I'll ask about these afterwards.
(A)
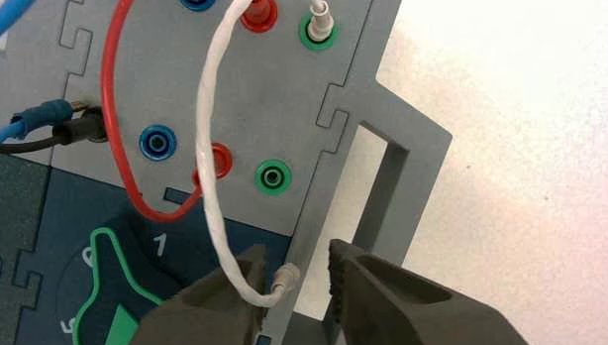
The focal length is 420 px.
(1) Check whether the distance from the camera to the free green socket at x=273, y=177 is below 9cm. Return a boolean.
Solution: false
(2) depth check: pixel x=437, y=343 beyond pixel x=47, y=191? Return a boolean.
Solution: false
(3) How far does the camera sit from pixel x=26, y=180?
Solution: 15.6cm
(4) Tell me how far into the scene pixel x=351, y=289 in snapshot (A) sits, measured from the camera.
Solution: 11.4cm
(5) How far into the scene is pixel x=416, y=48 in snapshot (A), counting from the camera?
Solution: 24.8cm
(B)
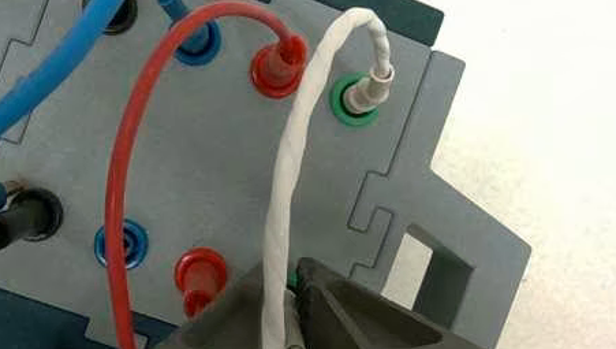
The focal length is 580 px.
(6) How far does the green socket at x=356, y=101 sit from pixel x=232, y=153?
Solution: 3.5cm
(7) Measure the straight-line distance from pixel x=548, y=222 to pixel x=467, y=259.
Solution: 11.8cm
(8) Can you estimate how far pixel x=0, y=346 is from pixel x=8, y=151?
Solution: 5.1cm
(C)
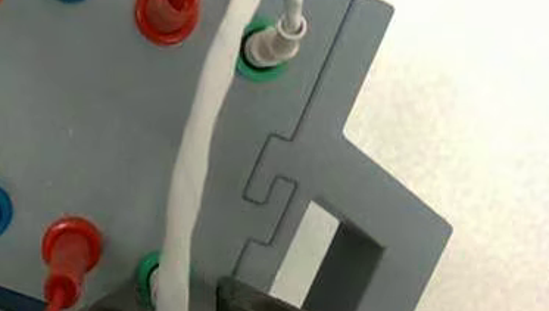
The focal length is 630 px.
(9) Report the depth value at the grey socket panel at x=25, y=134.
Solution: 13.2cm
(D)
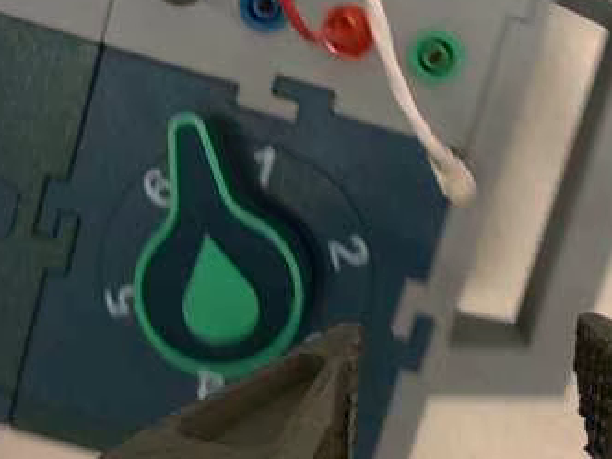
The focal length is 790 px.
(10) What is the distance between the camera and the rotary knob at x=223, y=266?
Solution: 19.5cm
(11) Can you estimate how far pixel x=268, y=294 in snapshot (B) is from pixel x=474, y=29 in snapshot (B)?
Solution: 18.7cm
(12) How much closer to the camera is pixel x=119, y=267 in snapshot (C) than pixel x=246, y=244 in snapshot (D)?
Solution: 5.3cm
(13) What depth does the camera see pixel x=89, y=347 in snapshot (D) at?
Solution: 22.4cm
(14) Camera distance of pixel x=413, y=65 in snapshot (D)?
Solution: 20.1cm
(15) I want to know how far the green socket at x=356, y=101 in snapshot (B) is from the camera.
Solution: 14.8cm
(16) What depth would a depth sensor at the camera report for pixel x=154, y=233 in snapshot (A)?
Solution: 16.4cm
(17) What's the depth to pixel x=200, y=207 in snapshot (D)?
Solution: 19.4cm
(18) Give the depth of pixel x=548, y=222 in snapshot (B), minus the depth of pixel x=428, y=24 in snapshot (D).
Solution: 6.5cm
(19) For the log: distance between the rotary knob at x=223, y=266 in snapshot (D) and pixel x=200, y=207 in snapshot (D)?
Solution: 1.5cm
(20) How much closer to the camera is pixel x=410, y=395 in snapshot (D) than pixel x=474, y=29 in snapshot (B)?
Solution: 4.1cm
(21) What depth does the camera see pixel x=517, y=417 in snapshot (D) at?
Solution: 26.9cm
